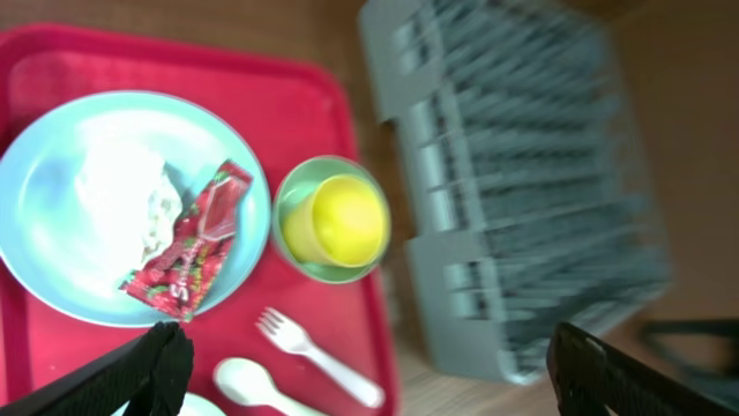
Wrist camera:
Prompt: Tell me how far the end effector's fingertips are from the pale blue plate located at x=47, y=244. (Unit: millimeters) Return JSON.
Response: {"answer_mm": 282}

